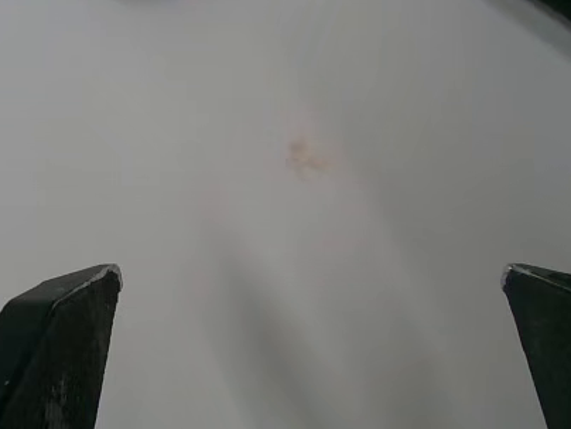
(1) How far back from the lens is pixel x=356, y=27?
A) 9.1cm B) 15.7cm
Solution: B
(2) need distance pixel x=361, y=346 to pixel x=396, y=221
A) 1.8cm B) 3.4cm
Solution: B
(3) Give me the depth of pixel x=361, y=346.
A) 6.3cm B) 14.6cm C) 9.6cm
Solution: B
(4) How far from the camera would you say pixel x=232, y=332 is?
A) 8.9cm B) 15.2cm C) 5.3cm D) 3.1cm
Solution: B
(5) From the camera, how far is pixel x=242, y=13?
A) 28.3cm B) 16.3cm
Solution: B
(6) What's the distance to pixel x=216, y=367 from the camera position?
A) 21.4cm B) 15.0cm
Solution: B
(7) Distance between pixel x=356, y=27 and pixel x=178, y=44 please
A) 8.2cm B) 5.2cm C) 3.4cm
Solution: B
